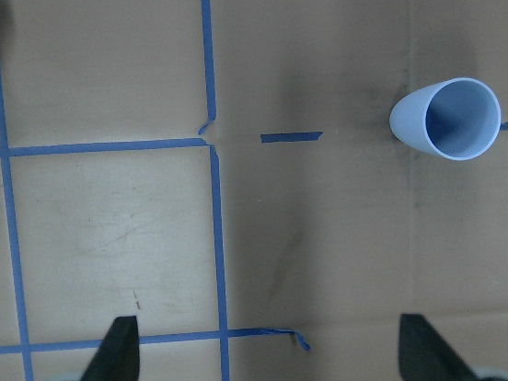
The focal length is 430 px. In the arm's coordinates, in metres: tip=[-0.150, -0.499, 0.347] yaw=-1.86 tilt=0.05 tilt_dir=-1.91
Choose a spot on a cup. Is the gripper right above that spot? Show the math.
Cup: at (449, 119)
Going straight down, the gripper lands at: (234, 183)
Error right in the picture ≈ 0.242 m
Error up in the picture ≈ 0.073 m
Picture right, in the arm's axes = (cos(yaw), sin(yaw)) = (cos(-1.86), sin(-1.86)) = (-0.285, -0.958)
Picture up, in the arm's axes = (-sin(yaw), cos(yaw)) = (0.958, -0.285)
Move = error right × picture right + error up × picture up = 0.242 × (-0.285, -0.958) + 0.073 × (0.958, -0.285) = (0.001, -0.253) m
Target = tip + move = (-0.150, -0.499) + (0.001, -0.253) = (-0.149, -0.752) m
Distance to move = √(0.001² + (-0.253)²) = 0.253 m
Lined up (within 0.02 m)? 0.253 ≥ 0.02, so no
